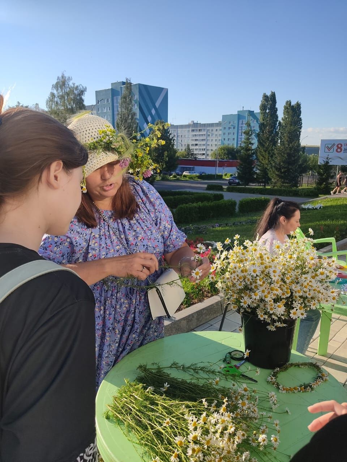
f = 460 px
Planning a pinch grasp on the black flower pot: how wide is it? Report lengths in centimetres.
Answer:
21 centimetres
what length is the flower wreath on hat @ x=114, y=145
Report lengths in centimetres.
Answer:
34 centimetres
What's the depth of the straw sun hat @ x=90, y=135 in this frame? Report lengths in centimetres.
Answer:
156 centimetres
